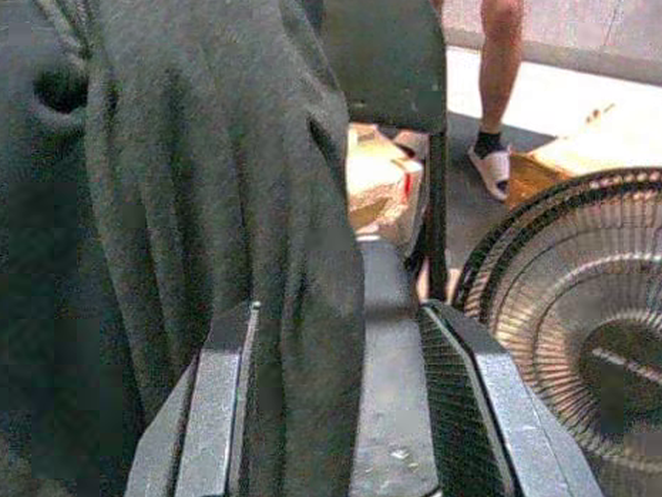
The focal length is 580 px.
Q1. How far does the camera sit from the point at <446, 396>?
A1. 9.8 centimetres, roughly.

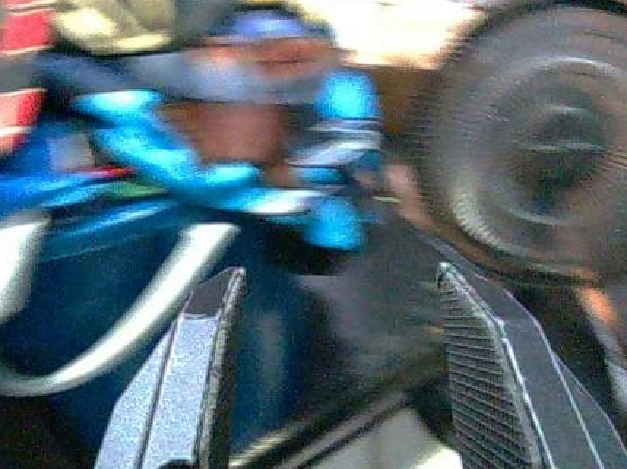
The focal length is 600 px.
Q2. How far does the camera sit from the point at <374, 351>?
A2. 57.2 centimetres, roughly.

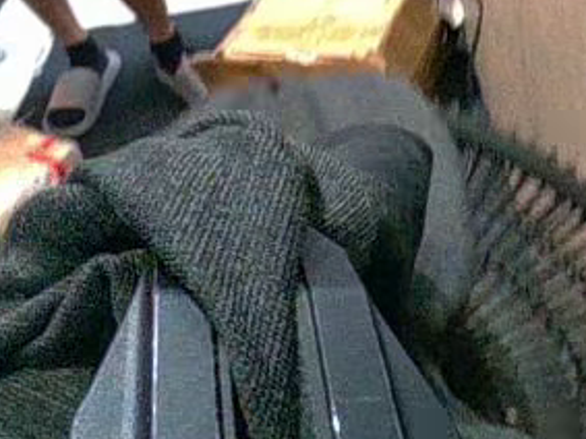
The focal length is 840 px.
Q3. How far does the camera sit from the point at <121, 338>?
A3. 8.5 centimetres, roughly.

